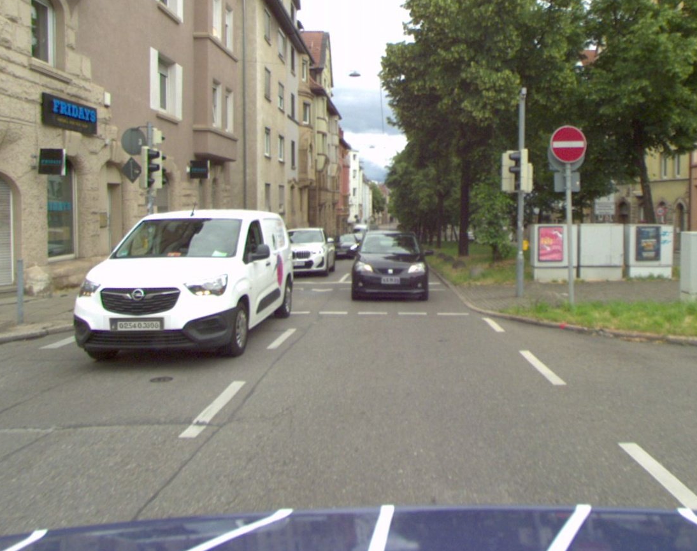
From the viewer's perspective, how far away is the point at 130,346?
6213 millimetres

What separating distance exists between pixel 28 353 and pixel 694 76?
56.9 feet

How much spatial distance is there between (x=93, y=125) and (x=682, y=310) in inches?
494

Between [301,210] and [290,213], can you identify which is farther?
[301,210]

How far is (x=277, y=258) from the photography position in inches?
367

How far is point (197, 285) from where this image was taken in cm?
649

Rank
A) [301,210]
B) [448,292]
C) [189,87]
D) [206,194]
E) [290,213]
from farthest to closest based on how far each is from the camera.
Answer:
[301,210]
[290,213]
[206,194]
[189,87]
[448,292]

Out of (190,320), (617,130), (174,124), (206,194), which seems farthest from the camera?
(206,194)

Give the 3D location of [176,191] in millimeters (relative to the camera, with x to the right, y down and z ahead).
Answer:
(-5491, -2774, 19050)

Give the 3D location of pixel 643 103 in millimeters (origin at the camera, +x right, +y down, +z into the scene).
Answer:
(8001, -4642, 14774)

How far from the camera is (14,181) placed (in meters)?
11.1

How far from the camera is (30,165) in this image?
37.3ft

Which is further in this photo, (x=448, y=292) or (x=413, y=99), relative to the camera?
(x=413, y=99)

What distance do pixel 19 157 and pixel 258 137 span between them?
62.3ft

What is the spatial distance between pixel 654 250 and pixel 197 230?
1203 cm

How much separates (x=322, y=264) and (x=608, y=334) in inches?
441

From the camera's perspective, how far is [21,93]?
36.0ft

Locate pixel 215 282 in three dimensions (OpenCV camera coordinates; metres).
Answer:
(-1.46, 0.06, 6.64)

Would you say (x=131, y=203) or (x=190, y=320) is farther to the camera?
(x=131, y=203)

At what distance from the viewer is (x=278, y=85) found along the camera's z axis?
3375 centimetres

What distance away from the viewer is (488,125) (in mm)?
15771

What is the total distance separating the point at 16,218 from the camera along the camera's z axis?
1135 centimetres

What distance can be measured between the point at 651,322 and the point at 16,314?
10709mm
